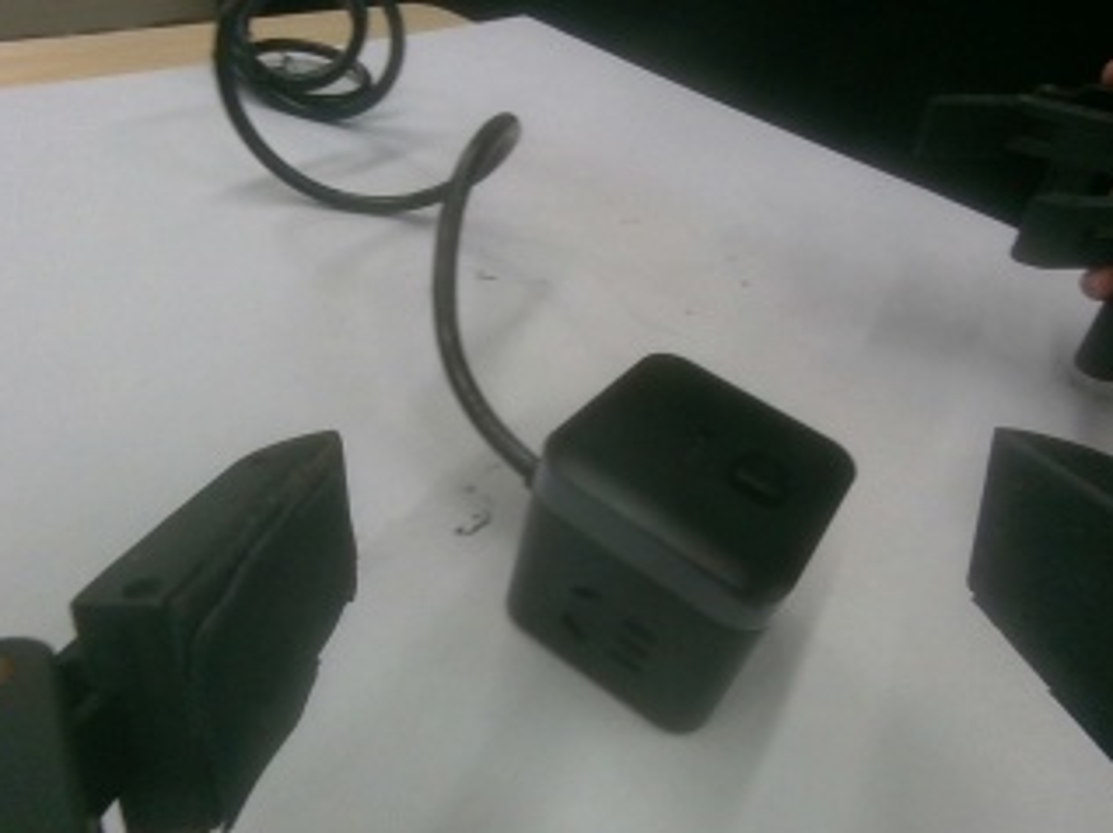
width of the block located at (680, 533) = 2.2 inches
